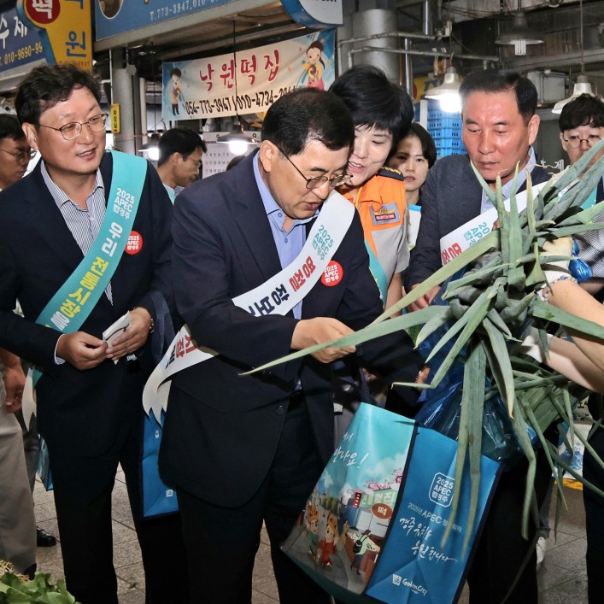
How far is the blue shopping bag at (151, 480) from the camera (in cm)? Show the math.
Edges: (153, 411), (157, 517)
True size ≈ 28.3 cm
Apparent size = √((157 - 153)² + (517 - 411)²) = 106 px
Focal length ≈ 880 px
Depth = focal length · true size / apparent size = 880 · 28.3 / 106 = 234.9 cm
